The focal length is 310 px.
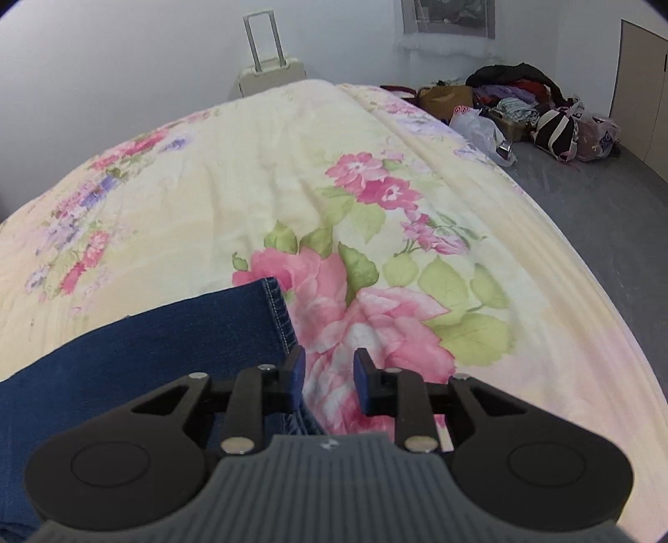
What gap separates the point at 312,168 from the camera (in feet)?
1.167

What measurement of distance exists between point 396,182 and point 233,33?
5.566 feet

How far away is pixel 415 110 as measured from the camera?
1.981 feet

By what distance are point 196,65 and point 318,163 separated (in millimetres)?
1638

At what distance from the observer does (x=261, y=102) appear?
60.8 centimetres

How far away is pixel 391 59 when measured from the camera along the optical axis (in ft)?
5.367

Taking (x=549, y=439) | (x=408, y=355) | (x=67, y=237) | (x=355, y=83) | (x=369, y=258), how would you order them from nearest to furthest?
(x=549, y=439) → (x=408, y=355) → (x=369, y=258) → (x=67, y=237) → (x=355, y=83)

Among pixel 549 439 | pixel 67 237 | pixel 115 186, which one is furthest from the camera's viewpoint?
pixel 115 186

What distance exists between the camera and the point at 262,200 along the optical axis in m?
0.338

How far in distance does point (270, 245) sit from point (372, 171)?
0.466 feet

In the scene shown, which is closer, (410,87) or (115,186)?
(115,186)

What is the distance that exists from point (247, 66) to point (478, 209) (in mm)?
1711

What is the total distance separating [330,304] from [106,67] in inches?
79.06

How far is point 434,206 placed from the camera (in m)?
0.296

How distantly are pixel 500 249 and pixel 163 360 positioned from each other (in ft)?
0.994

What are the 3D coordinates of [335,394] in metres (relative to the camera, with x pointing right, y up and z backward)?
(0.003, -0.079, -0.206)

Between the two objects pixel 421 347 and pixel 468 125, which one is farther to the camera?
pixel 468 125

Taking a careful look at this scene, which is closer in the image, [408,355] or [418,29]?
[408,355]

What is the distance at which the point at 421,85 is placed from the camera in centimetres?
179.9

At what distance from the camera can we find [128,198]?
1.402 feet

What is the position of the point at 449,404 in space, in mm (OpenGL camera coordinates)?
(35, -37, -82)

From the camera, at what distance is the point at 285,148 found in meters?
0.418

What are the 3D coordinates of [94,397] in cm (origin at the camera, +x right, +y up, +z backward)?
(-19.8, -9.9, -19.2)
